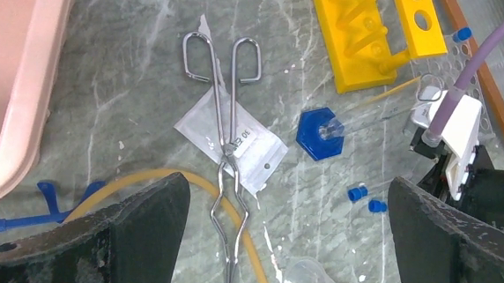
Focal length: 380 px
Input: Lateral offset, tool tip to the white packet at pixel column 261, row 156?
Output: 35 millimeters to the left
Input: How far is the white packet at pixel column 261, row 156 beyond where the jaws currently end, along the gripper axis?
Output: approximately 135 millimeters
